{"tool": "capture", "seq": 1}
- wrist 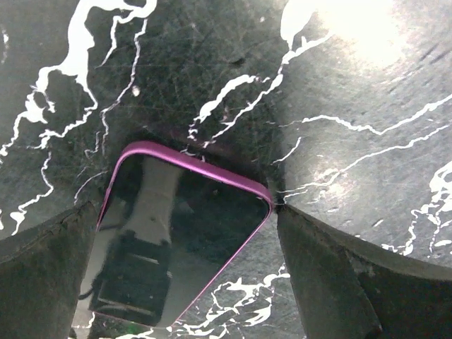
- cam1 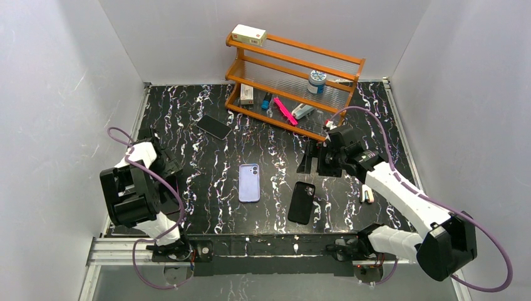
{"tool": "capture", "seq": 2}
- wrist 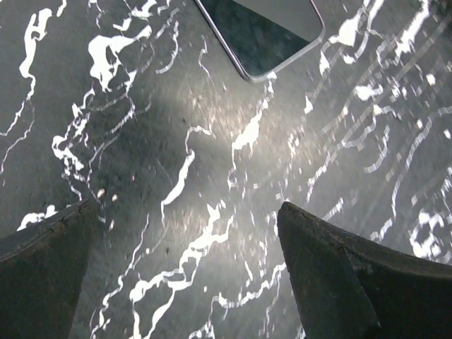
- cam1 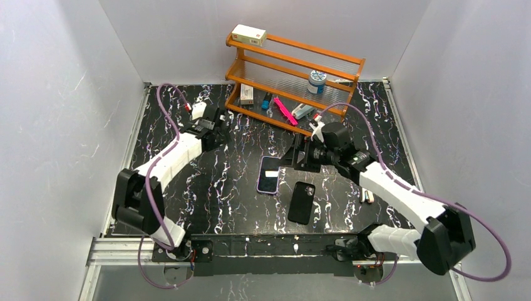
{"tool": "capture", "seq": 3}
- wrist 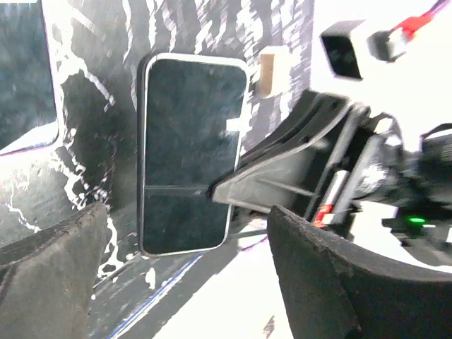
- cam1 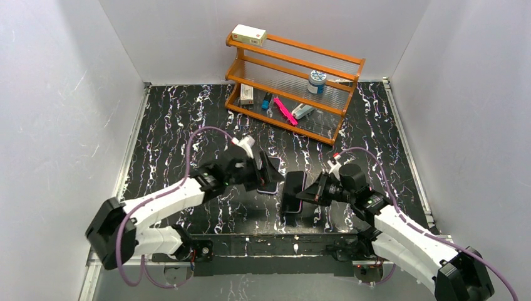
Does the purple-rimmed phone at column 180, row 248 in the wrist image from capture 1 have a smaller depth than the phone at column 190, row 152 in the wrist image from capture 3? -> Yes.
